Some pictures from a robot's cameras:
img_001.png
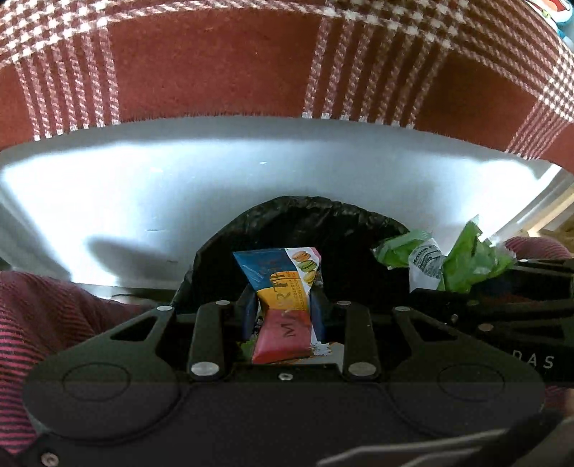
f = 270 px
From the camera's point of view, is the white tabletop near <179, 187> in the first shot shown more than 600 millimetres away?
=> no
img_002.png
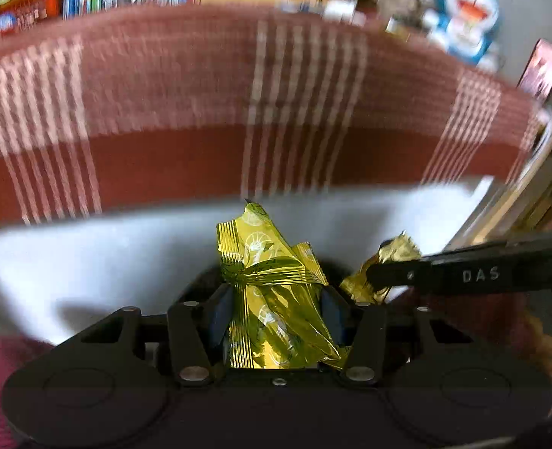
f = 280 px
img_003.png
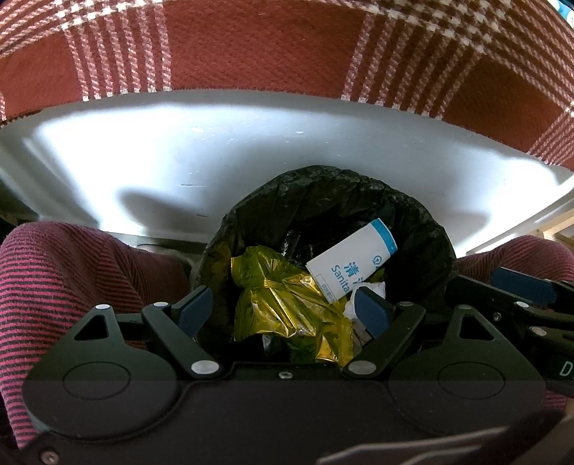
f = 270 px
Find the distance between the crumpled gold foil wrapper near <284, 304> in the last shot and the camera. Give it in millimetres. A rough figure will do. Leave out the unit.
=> 267
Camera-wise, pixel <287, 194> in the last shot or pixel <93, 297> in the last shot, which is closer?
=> pixel <93, 297> in the last shot
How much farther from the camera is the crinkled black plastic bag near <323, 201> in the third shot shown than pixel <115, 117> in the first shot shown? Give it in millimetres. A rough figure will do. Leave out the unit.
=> 168
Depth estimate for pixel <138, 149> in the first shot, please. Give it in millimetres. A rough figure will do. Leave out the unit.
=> 235
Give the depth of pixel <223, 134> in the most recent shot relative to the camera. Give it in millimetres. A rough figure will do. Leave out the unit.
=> 288
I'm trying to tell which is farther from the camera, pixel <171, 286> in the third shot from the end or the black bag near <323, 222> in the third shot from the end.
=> pixel <171, 286> in the third shot from the end
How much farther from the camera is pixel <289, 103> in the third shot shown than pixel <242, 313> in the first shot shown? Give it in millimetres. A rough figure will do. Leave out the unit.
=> 148
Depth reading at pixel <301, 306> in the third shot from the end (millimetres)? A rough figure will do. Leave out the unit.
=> 134
